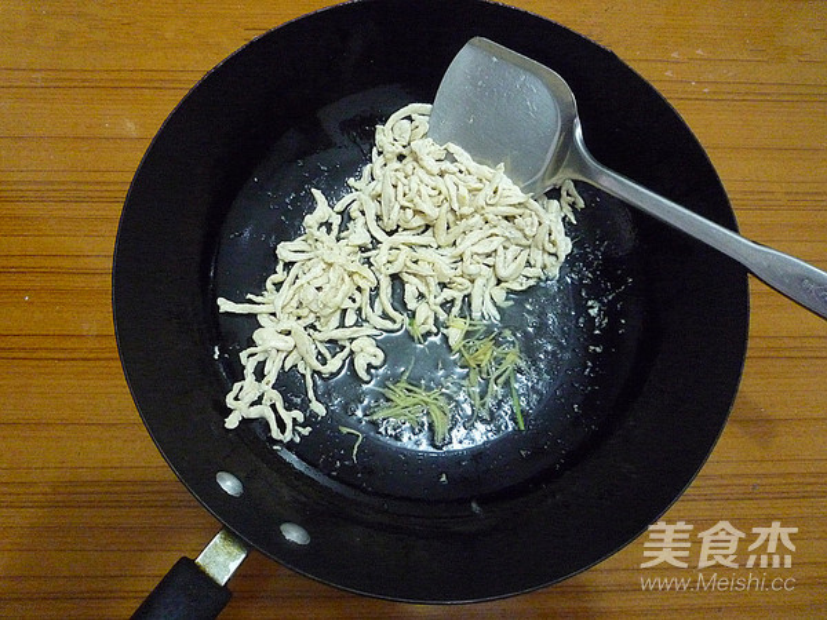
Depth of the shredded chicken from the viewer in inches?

15.5 inches

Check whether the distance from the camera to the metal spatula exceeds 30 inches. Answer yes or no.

no

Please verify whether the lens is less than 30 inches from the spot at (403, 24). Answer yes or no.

yes

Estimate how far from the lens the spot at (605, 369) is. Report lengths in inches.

15.2 inches

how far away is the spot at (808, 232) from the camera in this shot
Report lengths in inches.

16.4 inches

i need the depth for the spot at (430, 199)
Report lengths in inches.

15.5 inches

